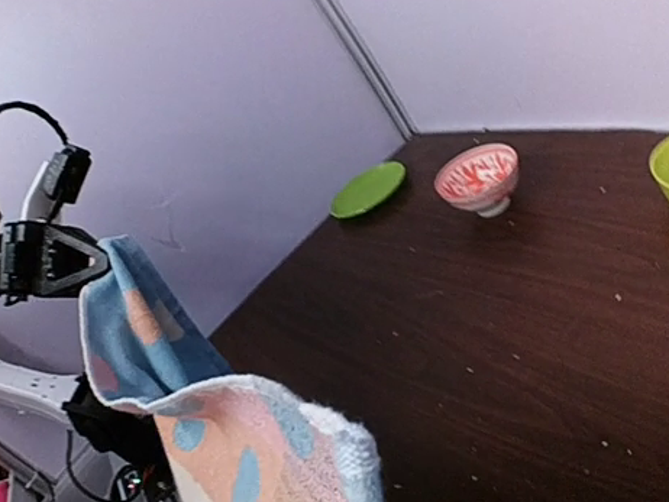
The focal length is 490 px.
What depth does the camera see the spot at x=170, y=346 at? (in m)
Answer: 0.379 m.
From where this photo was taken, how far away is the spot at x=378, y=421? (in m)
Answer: 0.466 m.
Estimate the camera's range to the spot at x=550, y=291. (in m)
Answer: 0.460 m.
